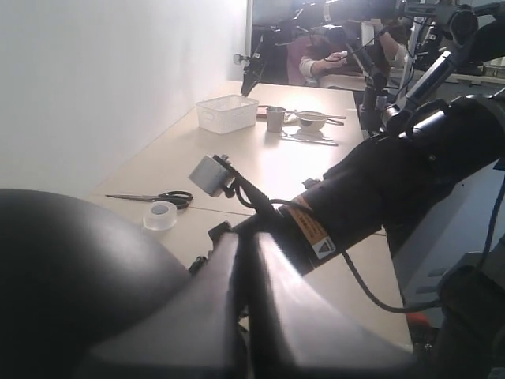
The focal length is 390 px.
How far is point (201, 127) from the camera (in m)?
1.301
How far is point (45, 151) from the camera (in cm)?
71.5
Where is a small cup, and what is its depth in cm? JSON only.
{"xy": [276, 114], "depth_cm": 128.9}
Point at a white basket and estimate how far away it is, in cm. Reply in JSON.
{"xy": [225, 114], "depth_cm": 124.1}
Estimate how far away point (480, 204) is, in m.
1.064
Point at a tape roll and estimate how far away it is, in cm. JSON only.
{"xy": [160, 216], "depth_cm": 76.0}
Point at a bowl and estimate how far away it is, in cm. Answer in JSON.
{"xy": [311, 121], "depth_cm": 129.5}
